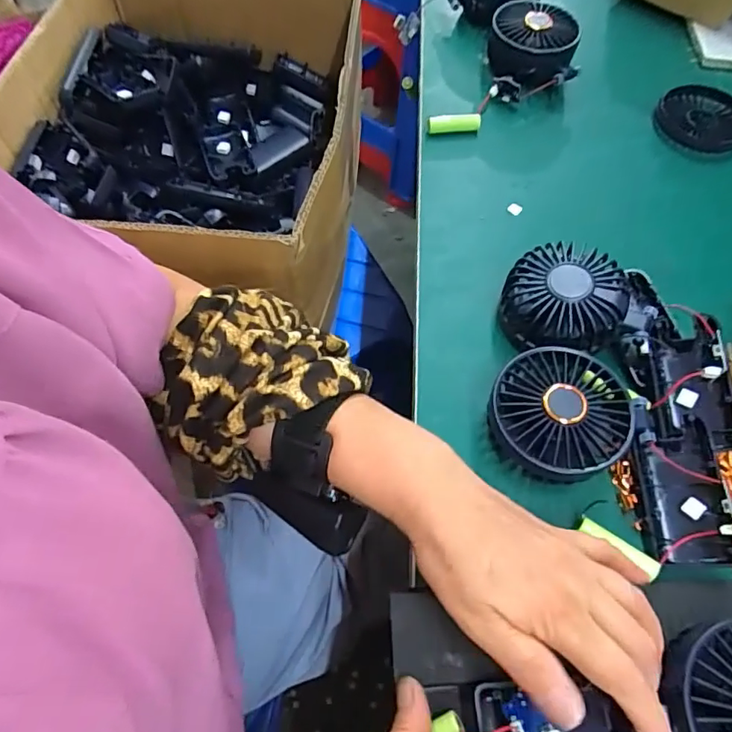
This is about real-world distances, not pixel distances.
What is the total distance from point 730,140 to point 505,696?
530mm

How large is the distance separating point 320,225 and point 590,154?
0.924ft

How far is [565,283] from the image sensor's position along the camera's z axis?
36.8 centimetres

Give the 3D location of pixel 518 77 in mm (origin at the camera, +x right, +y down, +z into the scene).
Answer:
(151, -285, 520)

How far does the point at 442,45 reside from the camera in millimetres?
569

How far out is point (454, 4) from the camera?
1.886 ft

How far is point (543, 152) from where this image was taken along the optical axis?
0.49 meters

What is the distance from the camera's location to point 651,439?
33.5cm

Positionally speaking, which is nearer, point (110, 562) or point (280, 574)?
point (110, 562)

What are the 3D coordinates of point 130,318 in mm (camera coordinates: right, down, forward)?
(-120, -24, 263)

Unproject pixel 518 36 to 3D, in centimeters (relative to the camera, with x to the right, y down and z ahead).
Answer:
(14.8, -31.9, 51.2)

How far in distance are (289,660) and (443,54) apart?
0.63 meters

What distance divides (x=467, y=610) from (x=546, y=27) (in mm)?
539

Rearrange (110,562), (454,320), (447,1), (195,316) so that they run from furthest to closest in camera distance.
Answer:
(447,1) > (454,320) > (195,316) > (110,562)

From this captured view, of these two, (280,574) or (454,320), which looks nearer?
(454,320)

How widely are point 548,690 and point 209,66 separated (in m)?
0.59

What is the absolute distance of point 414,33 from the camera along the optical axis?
2.025 feet

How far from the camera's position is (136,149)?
0.51 meters

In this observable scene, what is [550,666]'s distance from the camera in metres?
0.23

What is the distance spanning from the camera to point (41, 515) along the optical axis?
18.3 cm

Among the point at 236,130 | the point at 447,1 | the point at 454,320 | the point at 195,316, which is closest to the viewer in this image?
the point at 195,316

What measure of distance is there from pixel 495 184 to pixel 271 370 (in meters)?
0.30

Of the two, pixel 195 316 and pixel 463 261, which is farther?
pixel 463 261
